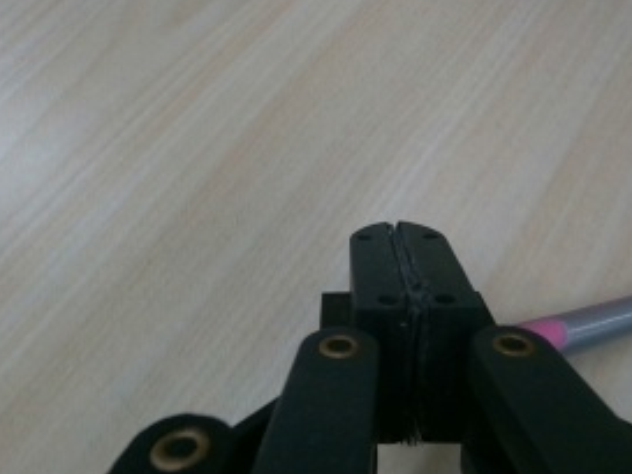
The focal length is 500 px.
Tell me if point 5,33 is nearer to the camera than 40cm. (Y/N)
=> Y
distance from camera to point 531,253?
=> approximately 11.7cm
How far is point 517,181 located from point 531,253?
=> approximately 2.0cm
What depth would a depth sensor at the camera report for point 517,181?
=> approximately 12.6cm
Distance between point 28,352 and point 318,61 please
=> approximately 11.3cm
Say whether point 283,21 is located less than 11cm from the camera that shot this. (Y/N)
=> N
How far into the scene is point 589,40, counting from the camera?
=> approximately 14.1cm
